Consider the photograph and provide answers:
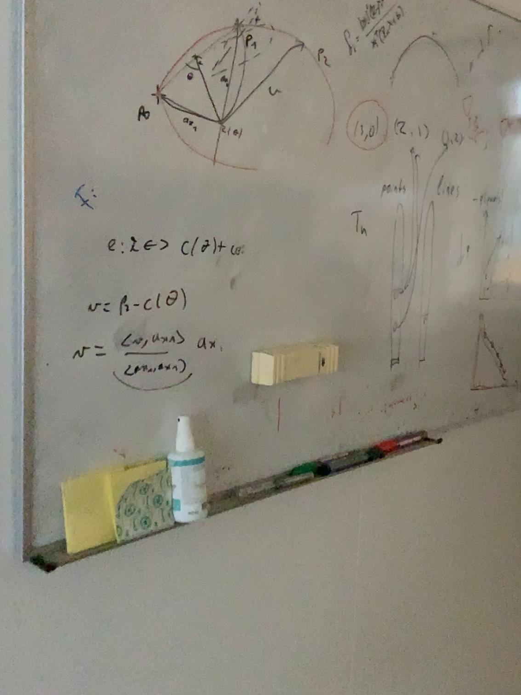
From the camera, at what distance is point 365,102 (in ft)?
3.46

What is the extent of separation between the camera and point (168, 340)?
0.88 metres

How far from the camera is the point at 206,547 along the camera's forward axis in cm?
100

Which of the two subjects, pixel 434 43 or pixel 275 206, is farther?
pixel 434 43

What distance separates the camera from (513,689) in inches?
69.2

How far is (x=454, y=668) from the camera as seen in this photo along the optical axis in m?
1.53

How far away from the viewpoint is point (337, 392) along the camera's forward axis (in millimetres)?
1116

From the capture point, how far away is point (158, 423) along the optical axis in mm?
890

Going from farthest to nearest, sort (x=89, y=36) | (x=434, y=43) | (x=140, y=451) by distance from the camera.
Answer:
(x=434, y=43)
(x=140, y=451)
(x=89, y=36)

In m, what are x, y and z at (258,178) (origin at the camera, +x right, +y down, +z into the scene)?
(0.00, -0.22, 0.94)

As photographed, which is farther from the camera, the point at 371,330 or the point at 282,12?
the point at 371,330

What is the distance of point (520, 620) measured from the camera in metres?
1.72

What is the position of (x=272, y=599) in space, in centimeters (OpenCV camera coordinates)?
(2, 37, 111)

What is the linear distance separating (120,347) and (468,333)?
29.7 inches

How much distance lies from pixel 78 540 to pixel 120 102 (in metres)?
0.48

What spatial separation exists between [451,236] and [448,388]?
10.8 inches

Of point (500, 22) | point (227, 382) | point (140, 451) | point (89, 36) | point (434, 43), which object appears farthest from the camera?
point (500, 22)

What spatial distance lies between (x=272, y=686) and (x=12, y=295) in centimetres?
73

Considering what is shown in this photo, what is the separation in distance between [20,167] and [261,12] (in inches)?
15.0

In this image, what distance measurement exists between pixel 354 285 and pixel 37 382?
52 centimetres

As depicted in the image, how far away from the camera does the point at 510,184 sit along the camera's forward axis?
4.56 feet

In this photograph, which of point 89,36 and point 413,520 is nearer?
point 89,36

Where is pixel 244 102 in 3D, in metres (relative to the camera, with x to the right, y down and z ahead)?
(-0.02, -0.31, 0.90)
